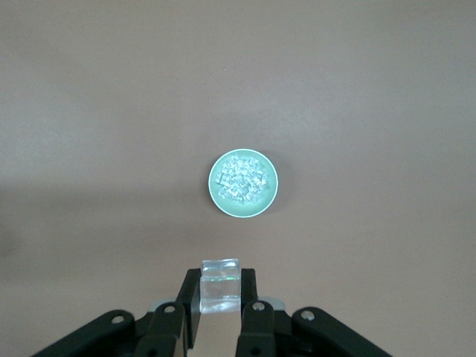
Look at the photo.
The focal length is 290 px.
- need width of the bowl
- approx. 13.8 cm
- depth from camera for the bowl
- approx. 57.3 cm
